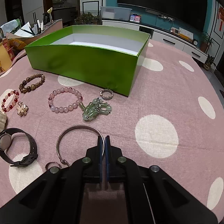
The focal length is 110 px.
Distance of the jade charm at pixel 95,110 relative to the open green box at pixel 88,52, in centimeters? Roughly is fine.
9 cm

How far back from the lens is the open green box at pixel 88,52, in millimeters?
132 mm

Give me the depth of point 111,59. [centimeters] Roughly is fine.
13 cm

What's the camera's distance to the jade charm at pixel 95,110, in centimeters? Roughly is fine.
14 cm

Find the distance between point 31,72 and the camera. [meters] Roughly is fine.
0.21 m

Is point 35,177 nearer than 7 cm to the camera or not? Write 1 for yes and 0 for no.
0

